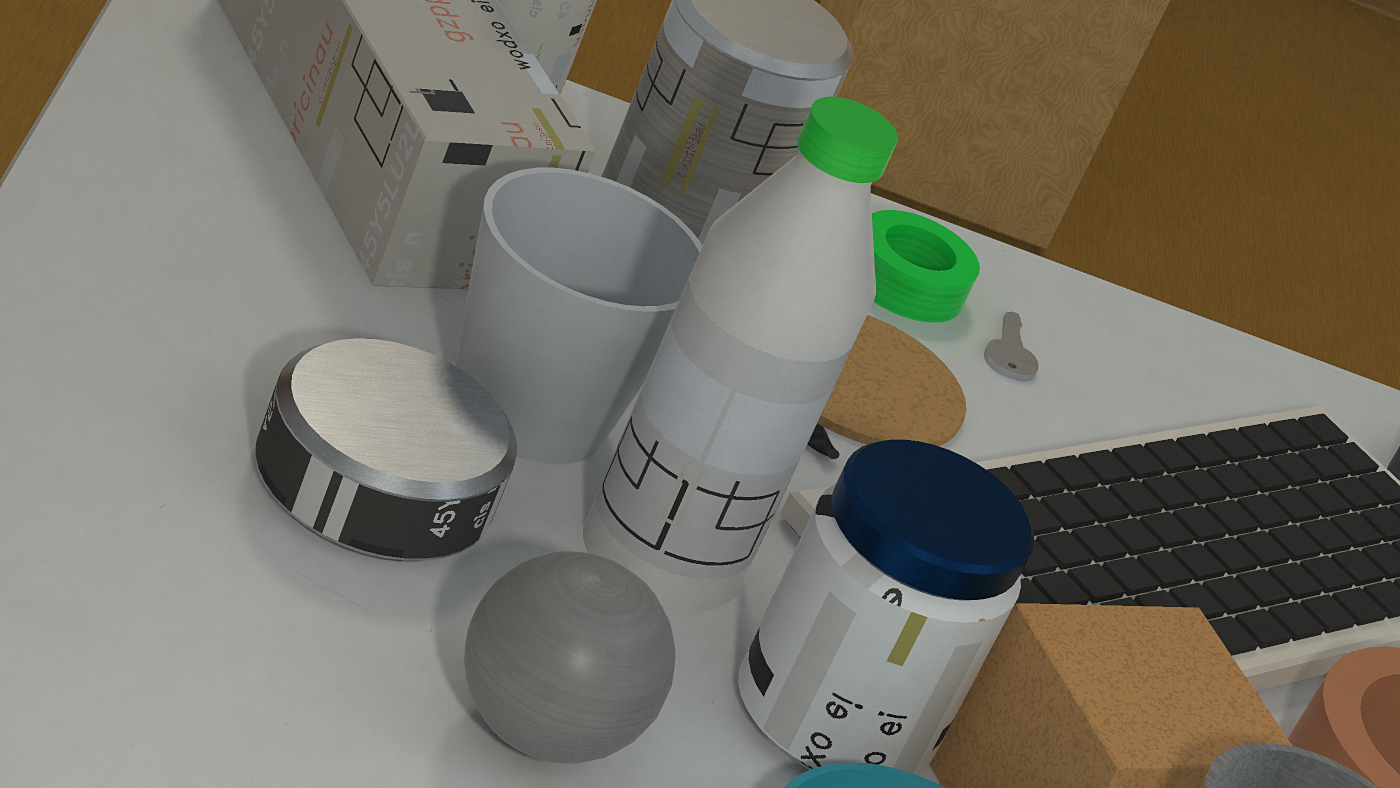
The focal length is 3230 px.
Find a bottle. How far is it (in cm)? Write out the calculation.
Location: (746, 367)
Opposite edges: (673, 314), (832, 387)
Apparent size = sqrt((832 - 673)**2 + (387 - 314)**2) = 175 px
Physical size ~ 5.8 cm
Depth = focal length * physical size / apparent size = 3230 * 5.8 / 175 = 107.1 cm
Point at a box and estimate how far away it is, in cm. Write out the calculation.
Location: (1102, 702)
Opposite edges: (967, 695), (1257, 695)
Apparent size = 1257 - 967 = 290 px
Physical size ~ 9.5 cm
Depth = focal length * physical size / apparent size = 3230 * 9.5 / 290 = 105.8 cm
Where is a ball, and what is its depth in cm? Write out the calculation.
Location: (569, 657)
Opposite edges: (549, 554), (590, 760)
Apparent size = sqrt((590 - 549)**2 + (760 - 554)**2) = 210 px
Physical size ~ 6.5 cm
Depth = focal length * physical size / apparent size = 3230 * 6.5 / 210 = 100.0 cm
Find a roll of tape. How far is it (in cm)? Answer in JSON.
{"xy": [921, 267], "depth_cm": 132.9}
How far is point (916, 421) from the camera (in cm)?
126.1
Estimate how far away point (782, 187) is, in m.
1.047
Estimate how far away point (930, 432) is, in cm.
125.8
